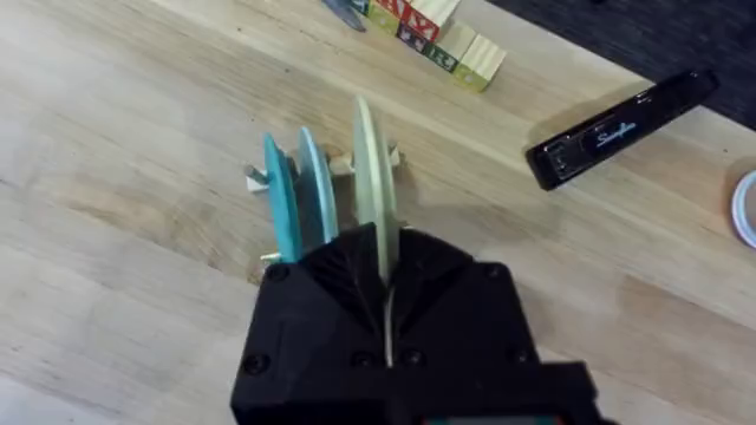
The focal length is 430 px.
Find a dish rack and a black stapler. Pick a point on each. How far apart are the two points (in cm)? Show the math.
Dish rack: at (258, 177), depth ≈ 32.0 cm
Black stapler: at (620, 131), depth ≈ 33.6 cm
Offset in the image plane ≈ 28.0 cm
Depth offset = 33.6 - 32.0 = 1.6 cm
Straight-line distance = sqrt(offset in the image plane^2 + depth offset^2) = sqrt(28.0^2 + 1.6^2) = 28.0 cm
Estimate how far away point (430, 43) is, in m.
0.361
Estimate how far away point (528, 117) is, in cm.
39.5
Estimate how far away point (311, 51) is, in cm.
37.7
